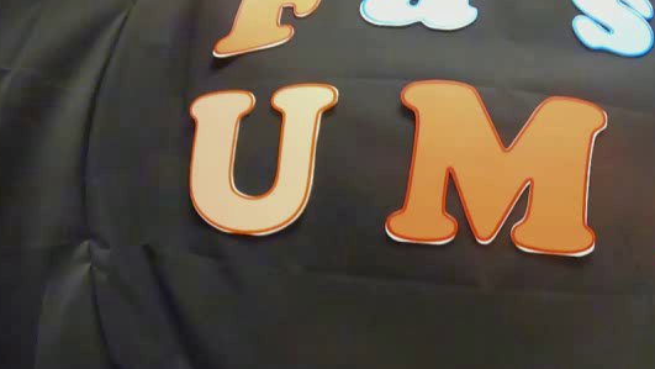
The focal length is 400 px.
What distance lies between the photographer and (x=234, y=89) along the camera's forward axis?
2.484 ft

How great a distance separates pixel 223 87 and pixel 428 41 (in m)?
0.402

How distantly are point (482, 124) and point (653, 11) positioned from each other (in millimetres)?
518

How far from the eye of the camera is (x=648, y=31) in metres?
0.545

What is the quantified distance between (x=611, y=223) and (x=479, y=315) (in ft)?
0.930

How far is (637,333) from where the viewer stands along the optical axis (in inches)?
18.56

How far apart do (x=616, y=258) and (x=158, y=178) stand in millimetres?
879

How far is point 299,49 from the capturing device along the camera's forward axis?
73.4cm

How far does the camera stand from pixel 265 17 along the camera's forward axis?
31.09 inches

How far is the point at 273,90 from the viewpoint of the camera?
72.8 centimetres

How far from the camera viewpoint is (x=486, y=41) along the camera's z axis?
631mm

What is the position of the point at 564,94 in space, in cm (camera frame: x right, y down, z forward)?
(38.0, -19.3, 56.8)

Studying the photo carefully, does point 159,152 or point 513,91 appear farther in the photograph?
point 159,152

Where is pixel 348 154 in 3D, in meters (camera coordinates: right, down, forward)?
(0.033, -0.056, 0.656)

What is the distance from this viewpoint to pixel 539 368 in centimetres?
52.2

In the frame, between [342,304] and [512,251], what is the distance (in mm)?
299

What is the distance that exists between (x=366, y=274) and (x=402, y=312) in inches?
3.66

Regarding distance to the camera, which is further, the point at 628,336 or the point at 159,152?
the point at 159,152

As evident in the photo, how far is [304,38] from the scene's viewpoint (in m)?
0.739

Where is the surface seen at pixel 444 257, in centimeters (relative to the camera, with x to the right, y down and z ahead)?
(18.3, 12.9, 58.8)
